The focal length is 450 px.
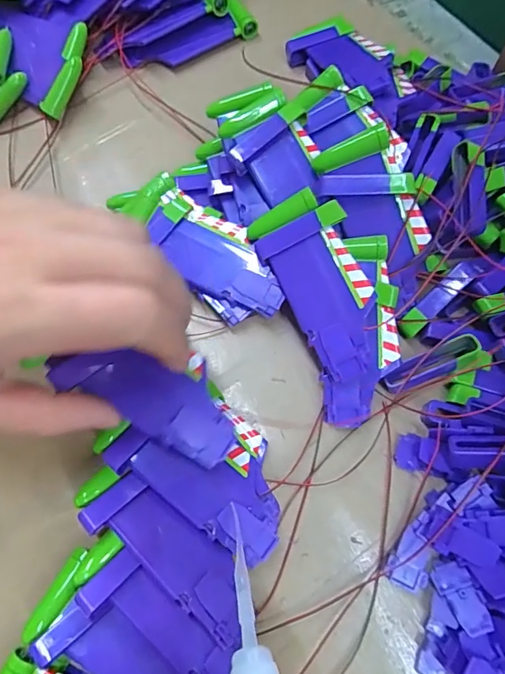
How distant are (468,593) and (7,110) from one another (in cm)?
36.9

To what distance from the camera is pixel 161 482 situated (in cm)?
20.2

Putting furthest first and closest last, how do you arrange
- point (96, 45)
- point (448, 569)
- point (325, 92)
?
point (96, 45) → point (325, 92) → point (448, 569)

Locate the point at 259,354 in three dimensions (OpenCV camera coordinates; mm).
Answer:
(4, 9, 238)

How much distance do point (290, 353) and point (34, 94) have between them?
0.226 metres

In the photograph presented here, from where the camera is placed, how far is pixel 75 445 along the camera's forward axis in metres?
0.223

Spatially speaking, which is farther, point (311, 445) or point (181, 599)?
point (311, 445)

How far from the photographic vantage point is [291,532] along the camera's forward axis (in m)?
0.208

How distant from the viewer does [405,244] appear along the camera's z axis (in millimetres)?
224

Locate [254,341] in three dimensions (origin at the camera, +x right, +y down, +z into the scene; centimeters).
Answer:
(0.1, 0.3, 24.0)

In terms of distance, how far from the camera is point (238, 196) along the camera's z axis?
0.247 meters

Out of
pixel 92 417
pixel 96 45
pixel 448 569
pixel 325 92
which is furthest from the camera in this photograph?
pixel 96 45

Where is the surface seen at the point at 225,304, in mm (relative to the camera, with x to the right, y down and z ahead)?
(-14, -17, 235)

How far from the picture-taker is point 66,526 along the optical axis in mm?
213

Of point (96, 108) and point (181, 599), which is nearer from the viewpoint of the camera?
point (181, 599)

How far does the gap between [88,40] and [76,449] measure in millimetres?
256

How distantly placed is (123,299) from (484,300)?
172 mm

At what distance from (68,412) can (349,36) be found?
0.277 meters

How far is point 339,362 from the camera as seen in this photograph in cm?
21.2

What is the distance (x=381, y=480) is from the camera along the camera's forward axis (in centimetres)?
21.2

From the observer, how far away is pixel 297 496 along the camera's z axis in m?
0.213

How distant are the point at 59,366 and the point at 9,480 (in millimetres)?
82
